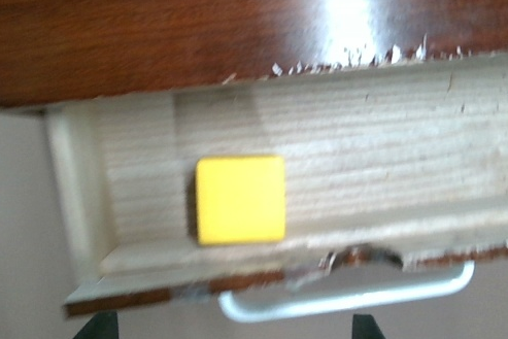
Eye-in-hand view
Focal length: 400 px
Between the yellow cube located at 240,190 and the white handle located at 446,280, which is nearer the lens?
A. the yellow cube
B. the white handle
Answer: A. the yellow cube
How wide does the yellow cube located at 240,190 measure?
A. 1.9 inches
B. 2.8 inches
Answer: A. 1.9 inches
